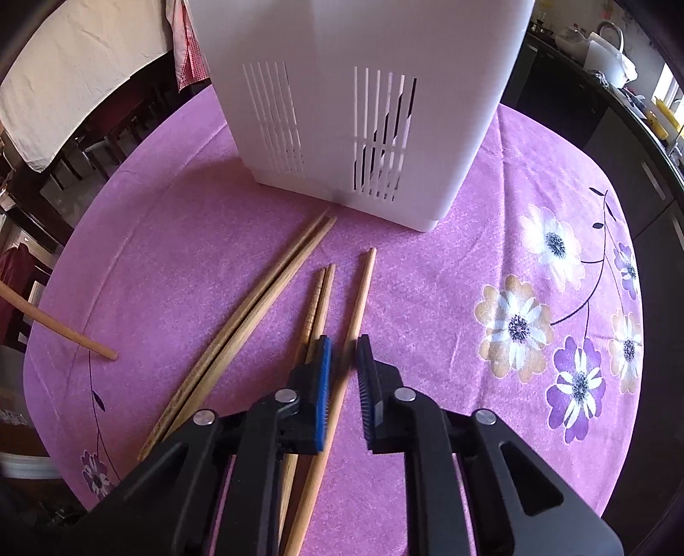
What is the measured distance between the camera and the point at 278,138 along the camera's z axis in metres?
0.125

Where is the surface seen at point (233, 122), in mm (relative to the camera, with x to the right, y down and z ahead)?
(-61, -93, 123)

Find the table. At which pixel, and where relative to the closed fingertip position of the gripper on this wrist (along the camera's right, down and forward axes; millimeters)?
(428, 342), offset (45, -5, 0)

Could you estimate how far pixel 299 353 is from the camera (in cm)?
12.8

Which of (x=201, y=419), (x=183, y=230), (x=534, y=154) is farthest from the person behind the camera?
(x=534, y=154)

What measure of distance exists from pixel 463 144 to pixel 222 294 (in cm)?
14.5

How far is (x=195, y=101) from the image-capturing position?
254mm

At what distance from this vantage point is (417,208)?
135mm

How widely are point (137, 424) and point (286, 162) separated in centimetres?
18.9

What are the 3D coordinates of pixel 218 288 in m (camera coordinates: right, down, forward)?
(-0.072, 0.004, 0.145)

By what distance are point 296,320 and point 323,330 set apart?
0.050 ft

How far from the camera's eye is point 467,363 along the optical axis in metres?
0.124

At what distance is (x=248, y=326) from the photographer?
0.131 metres

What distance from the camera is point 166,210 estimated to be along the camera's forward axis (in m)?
0.173

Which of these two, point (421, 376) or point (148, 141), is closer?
point (421, 376)

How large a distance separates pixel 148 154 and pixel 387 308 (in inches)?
11.58

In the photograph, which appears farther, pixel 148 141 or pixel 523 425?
pixel 148 141

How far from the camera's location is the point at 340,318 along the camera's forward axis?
0.136 meters
